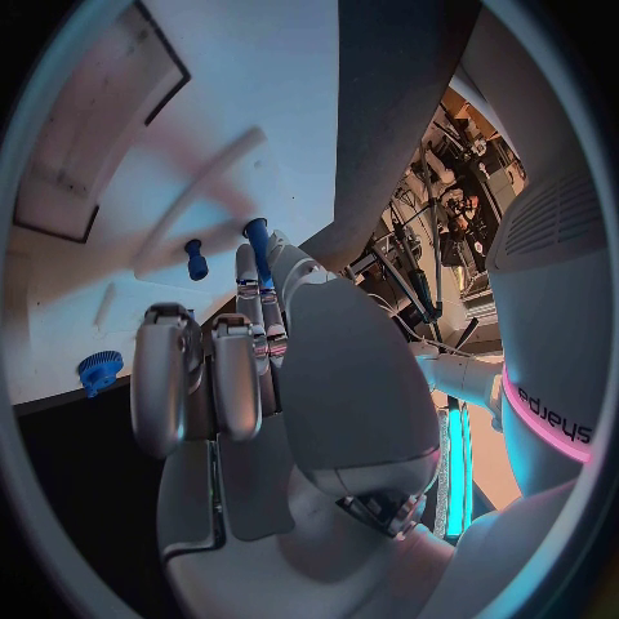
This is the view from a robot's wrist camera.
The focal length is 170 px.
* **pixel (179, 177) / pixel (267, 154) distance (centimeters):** 5.0
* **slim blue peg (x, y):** (257, 243)
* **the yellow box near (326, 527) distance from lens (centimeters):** Not found.
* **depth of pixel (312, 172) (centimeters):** 12.2
